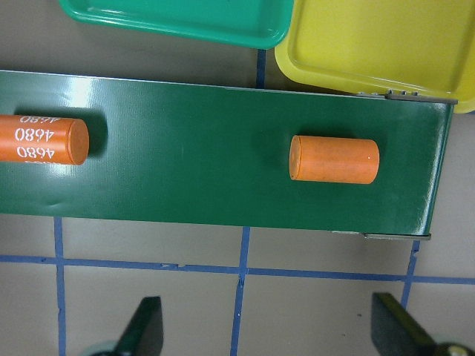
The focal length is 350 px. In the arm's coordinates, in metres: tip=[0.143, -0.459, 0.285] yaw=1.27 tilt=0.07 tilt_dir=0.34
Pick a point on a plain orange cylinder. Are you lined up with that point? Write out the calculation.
Plain orange cylinder: at (334, 159)
Spot straight below the gripper: (242, 198)
Offset right in the picture ≈ 0.090 m
Offset up in the picture ≈ 0.044 m
Picture right, in the arm's axes = (cos(yaw), sin(yaw)) = (cos(1.27), sin(1.27)) = (0.296, 0.955)
Picture up, in the arm's axes = (-sin(yaw), cos(yaw)) = (-0.955, 0.296)
Move = offset right × picture right + offset up × picture up = 0.090 × (0.296, 0.955) + 0.044 × (-0.955, 0.296) = (-0.015, 0.099) m
Target = tip + move = (0.143, -0.459) + (-0.015, 0.099) = (0.128, -0.360) m
Distance to move = √((-0.015)² + 0.099²) = 0.100 m
Lined up (within 0.02 m)? 0.100 ≥ 0.02, so no
